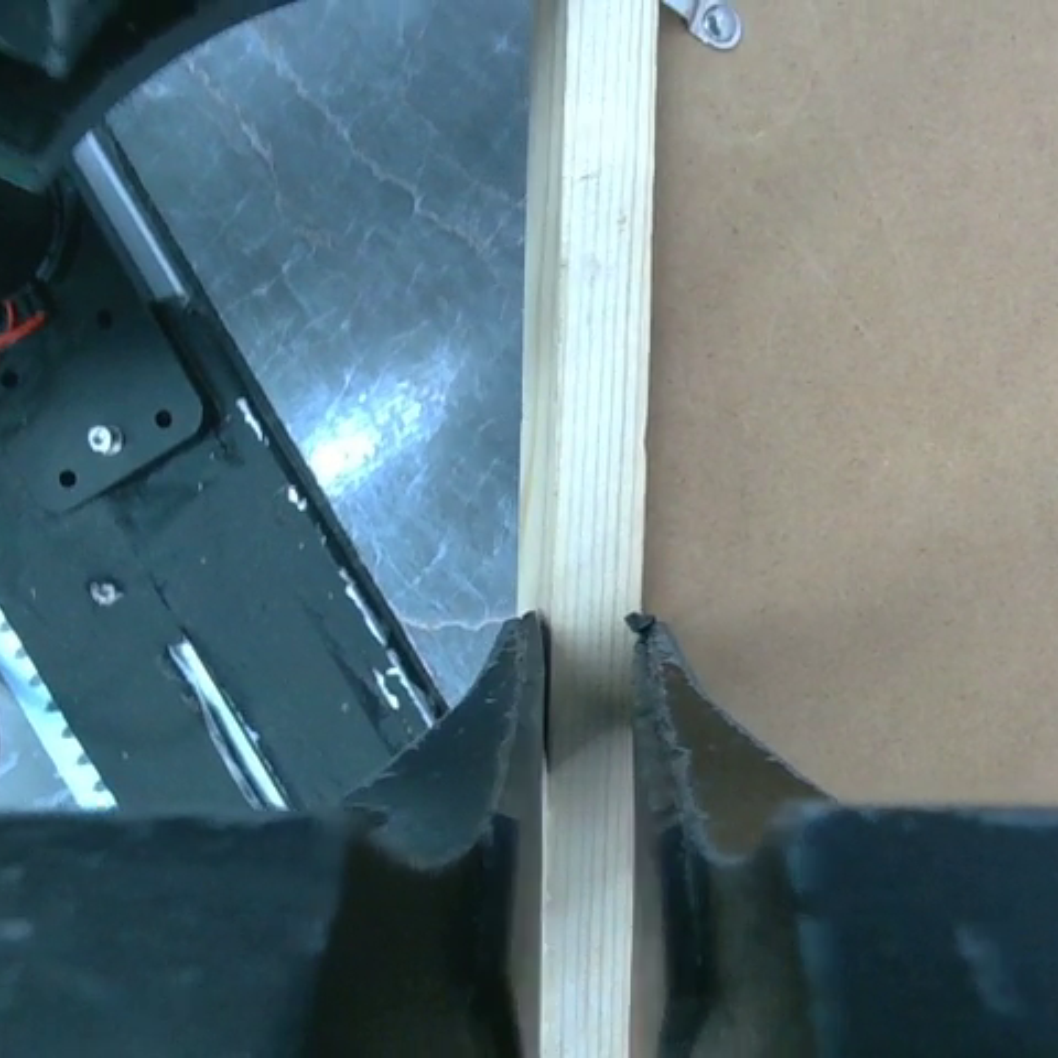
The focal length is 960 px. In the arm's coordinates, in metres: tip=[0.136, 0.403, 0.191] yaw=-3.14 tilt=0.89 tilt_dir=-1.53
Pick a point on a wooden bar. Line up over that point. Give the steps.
Wooden bar: pixel (589, 331)
Going straight down, the gripper lands at: (594, 638)
Offset right in the picture ≈ -0.001 m
Offset up in the picture ≈ 0.050 m
Picture right, in the arm's axes = (cos(yaw), sin(yaw)) = (cos(-3.14), sin(-3.14)) = (-1.000, -0.002)
Picture up, in the arm's axes = (-sin(yaw), cos(yaw)) = (0.002, -1.000)
Move = offset right × picture right + offset up × picture up = -0.001 × (-1.000, -0.002) + 0.050 × (0.002, -1.000) = (0.001, -0.050) m
Goal = tip + move = (0.136, 0.403) + (0.001, -0.050) = (0.137, 0.353) m
Length of the move = √(0.001² + (-0.050)²) = 0.050 m
Already lined up (within 0.02 m)? 0.050 ≥ 0.02, so no
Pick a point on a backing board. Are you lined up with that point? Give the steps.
Backing board: pixel (1041, 441)
Going straight down, the gripper lands at: (594, 638)
Offset right in the picture ≈ 0.095 m
Offset up in the picture ≈ 0.038 m
Picture right, in the arm's axes = (cos(yaw), sin(yaw)) = (cos(-3.14), sin(-3.14)) = (-1.000, -0.002)
Picture up, in the arm's axes = (-sin(yaw), cos(yaw)) = (0.002, -1.000)
Move = offset right × picture right + offset up × picture up = 0.095 × (-1.000, -0.002) + 0.038 × (0.002, -1.000) = (-0.095, -0.038) m
Goal = tip + move = (0.136, 0.403) + (-0.095, -0.038) = (0.041, 0.365) m
Length of the move = √((-0.095)² + (-0.038)²) = 0.102 m
Lined up (within 0.02 m)? 0.102 ≥ 0.02, so no
